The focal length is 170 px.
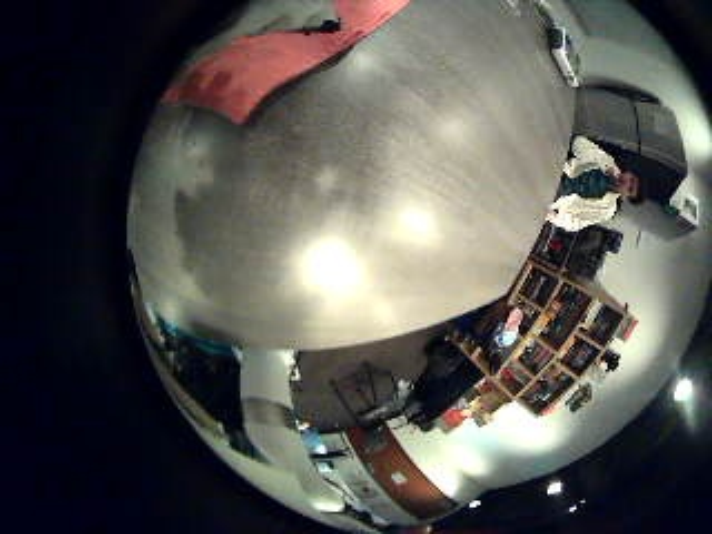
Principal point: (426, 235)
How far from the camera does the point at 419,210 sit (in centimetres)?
18.0

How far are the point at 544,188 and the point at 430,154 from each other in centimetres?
34.6

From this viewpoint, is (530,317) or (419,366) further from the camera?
(419,366)

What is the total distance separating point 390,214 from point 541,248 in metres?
1.93

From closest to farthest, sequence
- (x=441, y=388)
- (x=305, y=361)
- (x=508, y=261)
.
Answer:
(x=508, y=261), (x=305, y=361), (x=441, y=388)

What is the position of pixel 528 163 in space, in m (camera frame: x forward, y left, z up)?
(0.274, -0.194, 0.137)

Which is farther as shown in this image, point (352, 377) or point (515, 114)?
point (352, 377)

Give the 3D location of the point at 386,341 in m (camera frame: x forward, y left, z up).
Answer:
(1.404, 0.392, -1.016)

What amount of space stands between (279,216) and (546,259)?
6.812ft

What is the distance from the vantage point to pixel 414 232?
0.19 metres

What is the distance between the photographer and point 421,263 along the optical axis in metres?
0.21

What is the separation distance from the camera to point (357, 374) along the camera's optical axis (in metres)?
1.38

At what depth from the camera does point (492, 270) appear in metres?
0.33

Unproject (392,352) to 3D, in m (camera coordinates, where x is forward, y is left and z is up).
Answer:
(1.527, 0.365, -1.248)

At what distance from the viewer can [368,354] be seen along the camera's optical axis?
1.35m

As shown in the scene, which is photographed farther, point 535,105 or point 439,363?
point 439,363

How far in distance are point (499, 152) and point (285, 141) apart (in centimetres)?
25.3

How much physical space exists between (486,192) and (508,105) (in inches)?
5.62

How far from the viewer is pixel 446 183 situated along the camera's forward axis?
18.6cm

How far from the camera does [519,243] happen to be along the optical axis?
366mm

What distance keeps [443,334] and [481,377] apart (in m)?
0.79

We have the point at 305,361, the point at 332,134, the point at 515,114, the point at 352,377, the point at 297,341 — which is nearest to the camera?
the point at 332,134

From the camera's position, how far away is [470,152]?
0.621 ft
